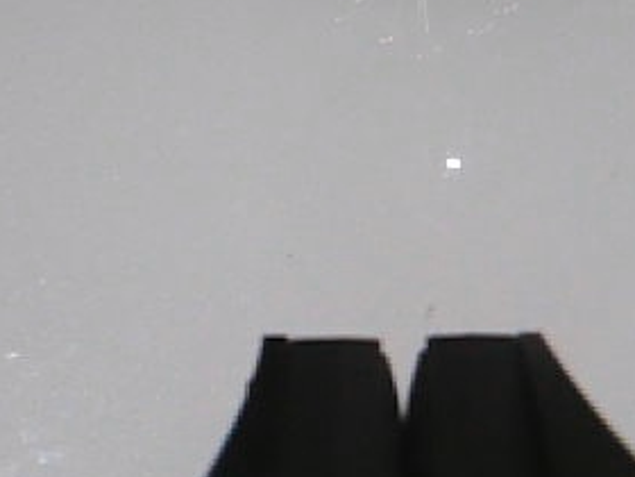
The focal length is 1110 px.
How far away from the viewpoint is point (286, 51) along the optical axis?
1.548ft

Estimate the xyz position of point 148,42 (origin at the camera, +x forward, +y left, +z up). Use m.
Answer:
(0.473, 0.072, 0.083)

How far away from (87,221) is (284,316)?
80 millimetres

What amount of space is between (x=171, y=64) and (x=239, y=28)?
42 millimetres

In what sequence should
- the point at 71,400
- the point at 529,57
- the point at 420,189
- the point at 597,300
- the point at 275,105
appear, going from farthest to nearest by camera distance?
the point at 529,57, the point at 275,105, the point at 420,189, the point at 597,300, the point at 71,400

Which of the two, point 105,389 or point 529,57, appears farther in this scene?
point 529,57

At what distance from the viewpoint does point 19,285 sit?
14.03 inches

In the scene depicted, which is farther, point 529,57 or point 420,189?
point 529,57

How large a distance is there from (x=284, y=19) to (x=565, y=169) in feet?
0.502

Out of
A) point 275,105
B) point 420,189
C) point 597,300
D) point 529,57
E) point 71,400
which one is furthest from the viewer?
point 529,57

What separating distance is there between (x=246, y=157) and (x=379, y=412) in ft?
1.023

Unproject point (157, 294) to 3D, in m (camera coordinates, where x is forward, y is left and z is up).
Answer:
(0.354, 0.049, -0.017)

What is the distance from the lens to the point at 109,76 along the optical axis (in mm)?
451

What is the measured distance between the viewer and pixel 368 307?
35.2cm

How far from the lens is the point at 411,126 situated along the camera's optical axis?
431mm

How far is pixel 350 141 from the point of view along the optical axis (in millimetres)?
421

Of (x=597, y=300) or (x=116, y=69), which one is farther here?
(x=116, y=69)

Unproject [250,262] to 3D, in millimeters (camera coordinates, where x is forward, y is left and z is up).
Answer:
(367, 22, -7)

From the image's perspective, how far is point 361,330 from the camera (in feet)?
1.130

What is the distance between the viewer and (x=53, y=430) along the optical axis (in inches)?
12.32

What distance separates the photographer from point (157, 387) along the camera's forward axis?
326 mm

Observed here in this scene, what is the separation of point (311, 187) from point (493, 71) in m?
0.113
